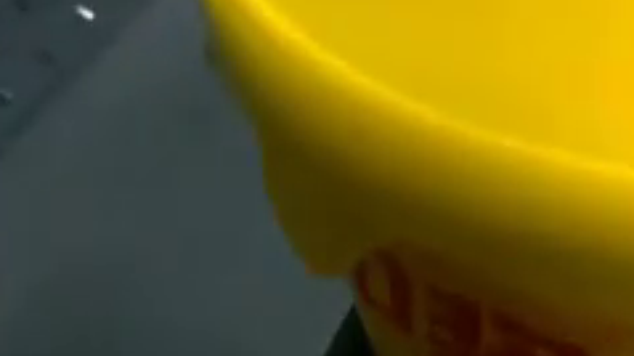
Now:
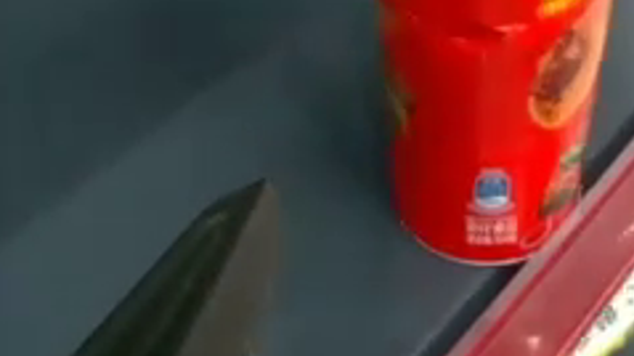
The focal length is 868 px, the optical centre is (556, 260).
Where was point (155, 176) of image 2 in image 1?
out of view
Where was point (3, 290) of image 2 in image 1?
out of view
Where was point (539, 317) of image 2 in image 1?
out of view
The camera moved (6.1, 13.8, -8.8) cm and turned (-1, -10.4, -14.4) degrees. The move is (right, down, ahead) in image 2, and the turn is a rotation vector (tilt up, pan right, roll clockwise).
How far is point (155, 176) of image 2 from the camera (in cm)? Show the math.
Same point in image 1: out of view, so can't triangulate
Depth ≈ 30.0 cm
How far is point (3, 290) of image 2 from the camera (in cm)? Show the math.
Same point in image 1: out of view, so can't triangulate
Depth ≈ 27.1 cm
